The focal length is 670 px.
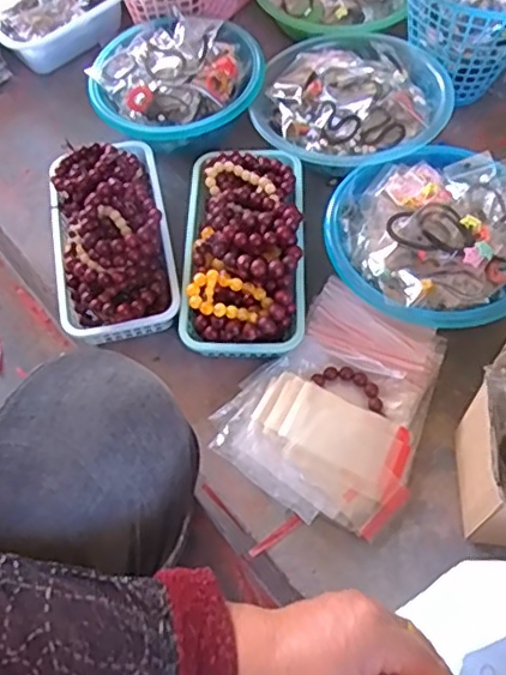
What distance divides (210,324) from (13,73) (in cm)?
55.3

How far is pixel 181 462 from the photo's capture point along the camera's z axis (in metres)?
0.455

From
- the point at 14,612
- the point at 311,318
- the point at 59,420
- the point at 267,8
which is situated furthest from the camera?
the point at 267,8

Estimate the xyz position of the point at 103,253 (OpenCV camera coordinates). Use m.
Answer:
(-0.157, -0.089, 0.693)

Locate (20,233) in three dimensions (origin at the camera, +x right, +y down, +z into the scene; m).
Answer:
(-0.291, -0.131, 0.819)

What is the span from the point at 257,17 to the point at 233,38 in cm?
12.5

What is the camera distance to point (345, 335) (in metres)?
0.671

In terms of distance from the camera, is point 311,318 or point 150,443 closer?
point 150,443

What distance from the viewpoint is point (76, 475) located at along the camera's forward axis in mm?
396

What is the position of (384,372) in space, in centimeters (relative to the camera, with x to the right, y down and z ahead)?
(12.6, 3.2, 65.5)

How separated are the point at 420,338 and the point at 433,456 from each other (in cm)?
11.4

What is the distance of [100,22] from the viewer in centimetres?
92.8

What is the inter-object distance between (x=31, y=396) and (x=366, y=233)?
41.9cm

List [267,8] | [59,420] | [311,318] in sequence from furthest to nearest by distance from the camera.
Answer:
[267,8] → [311,318] → [59,420]

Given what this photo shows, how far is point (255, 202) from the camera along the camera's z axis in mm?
711

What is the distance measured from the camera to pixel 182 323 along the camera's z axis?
69.6 cm

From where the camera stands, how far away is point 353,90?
0.798 meters

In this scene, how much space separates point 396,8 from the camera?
89.5 centimetres

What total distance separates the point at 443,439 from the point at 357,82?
43.5 centimetres

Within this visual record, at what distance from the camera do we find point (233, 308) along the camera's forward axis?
0.666m

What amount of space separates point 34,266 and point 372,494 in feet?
1.576

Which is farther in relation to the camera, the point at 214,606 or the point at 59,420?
the point at 59,420

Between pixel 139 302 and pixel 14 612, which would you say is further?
pixel 139 302
